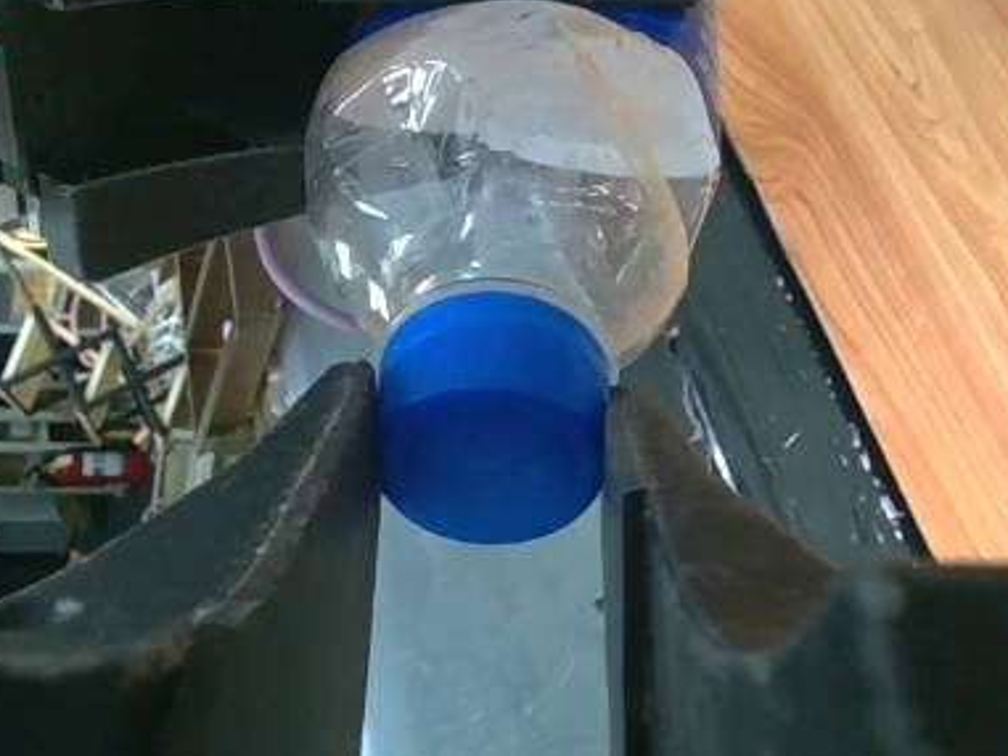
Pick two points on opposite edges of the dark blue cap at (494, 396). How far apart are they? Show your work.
Real size ≈ 3.1 cm
Opposite edges: (494, 294), (494, 543)
Size in the image = 543 - 294 = 249 px
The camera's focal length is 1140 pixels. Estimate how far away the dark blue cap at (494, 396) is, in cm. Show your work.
Depth = focal length · real size / size in the image = 1140 · 3.1 / 249 = 14.2 cm
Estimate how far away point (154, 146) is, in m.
0.21
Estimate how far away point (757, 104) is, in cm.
45.3
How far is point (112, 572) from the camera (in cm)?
8.2
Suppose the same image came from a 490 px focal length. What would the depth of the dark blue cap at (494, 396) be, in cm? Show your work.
Depth = focal length · real size / size in the image = 490 · 3.1 / 249 = 6.1 cm
